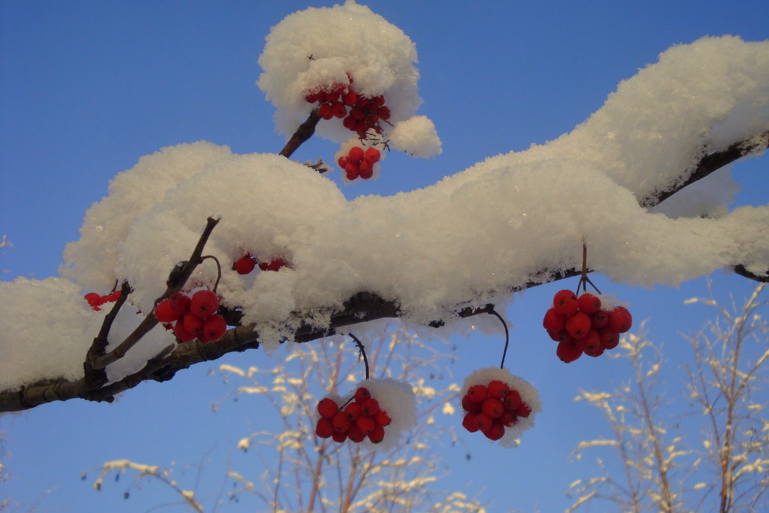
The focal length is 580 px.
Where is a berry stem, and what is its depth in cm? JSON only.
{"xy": [505, 336], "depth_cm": 24.0}
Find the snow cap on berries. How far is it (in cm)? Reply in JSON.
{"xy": [514, 385], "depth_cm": 23.5}
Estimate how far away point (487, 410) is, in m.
0.227
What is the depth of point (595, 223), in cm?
17.7
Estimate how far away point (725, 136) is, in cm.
20.5
